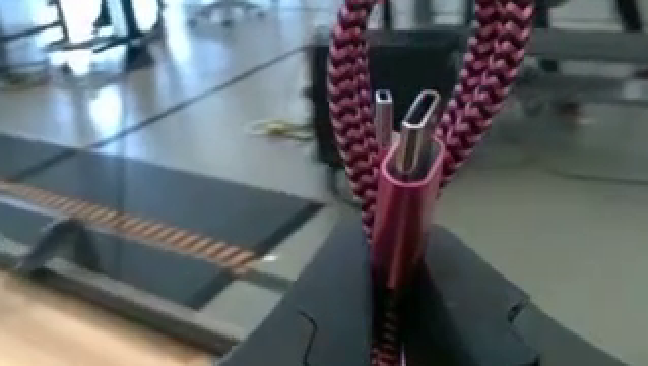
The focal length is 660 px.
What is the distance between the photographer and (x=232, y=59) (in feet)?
13.93

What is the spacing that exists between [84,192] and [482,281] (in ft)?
9.12

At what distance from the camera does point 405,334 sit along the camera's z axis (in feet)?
0.32

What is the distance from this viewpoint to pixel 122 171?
2835mm

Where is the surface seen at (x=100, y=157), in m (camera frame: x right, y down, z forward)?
(-1.013, -0.119, 2.991)

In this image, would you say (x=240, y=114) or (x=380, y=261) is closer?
(x=380, y=261)

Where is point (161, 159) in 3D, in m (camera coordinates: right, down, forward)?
(-0.717, -0.107, 2.914)

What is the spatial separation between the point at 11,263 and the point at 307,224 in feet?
5.14

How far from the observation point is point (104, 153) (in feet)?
9.96

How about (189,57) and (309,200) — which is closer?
(309,200)

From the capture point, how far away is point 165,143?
3.08 metres

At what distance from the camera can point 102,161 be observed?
9.652 ft

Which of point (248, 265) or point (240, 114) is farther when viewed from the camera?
point (240, 114)

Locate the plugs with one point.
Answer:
(405, 137)

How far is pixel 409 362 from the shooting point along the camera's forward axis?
95mm

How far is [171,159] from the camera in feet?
9.53

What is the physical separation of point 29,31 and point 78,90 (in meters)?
0.90

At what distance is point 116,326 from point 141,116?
2875 millimetres
